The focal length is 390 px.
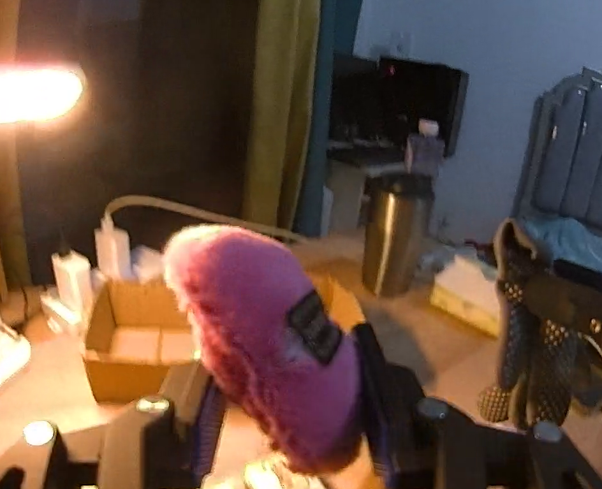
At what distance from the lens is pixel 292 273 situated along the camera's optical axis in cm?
9.4

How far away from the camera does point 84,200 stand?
75.3 centimetres

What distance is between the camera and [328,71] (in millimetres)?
1101

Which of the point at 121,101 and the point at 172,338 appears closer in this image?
the point at 172,338

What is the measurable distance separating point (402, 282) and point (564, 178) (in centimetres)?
181.2

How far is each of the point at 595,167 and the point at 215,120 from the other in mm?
1934

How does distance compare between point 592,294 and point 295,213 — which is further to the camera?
point 295,213

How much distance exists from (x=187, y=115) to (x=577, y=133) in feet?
6.293

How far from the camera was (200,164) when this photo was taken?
1.028 metres

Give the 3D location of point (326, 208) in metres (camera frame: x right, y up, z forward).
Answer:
(0.091, 0.125, 1.369)

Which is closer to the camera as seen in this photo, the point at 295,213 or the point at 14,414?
the point at 14,414

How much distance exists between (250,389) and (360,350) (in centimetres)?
3.6

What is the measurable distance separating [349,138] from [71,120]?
1.284m

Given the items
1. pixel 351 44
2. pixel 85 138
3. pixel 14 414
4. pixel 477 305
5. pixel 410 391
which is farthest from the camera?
pixel 351 44

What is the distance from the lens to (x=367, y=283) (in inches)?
21.71

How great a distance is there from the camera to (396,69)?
1.766 meters

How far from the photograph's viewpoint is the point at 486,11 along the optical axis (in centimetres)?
166.9

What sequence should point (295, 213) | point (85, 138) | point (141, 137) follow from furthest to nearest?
point (295, 213)
point (141, 137)
point (85, 138)

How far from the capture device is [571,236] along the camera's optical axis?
1.457 meters

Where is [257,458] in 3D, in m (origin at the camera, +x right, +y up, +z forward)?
(-0.035, -0.179, 0.289)

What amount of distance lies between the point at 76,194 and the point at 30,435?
805 mm

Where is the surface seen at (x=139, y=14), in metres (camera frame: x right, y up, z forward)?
(-0.378, 0.542, 0.751)

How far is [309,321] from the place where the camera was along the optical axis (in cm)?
9.0
